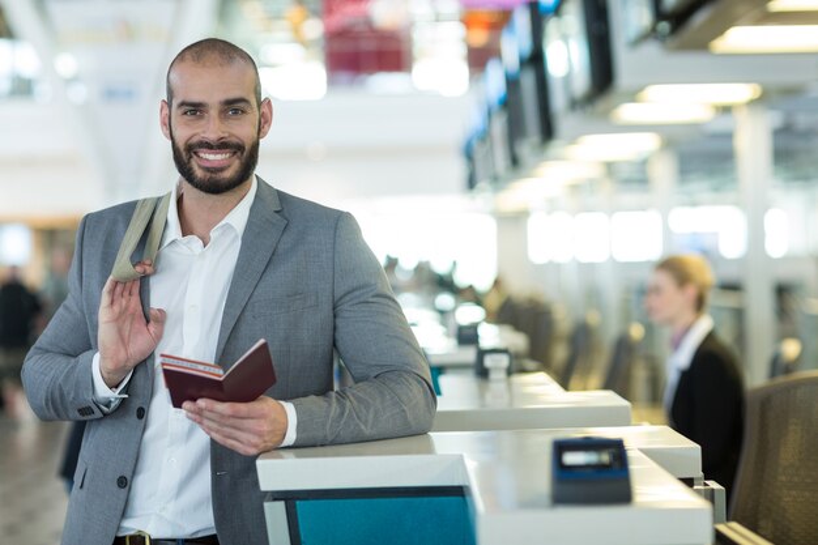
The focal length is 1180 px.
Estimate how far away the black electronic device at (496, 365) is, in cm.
342.2
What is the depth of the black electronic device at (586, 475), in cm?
159.6
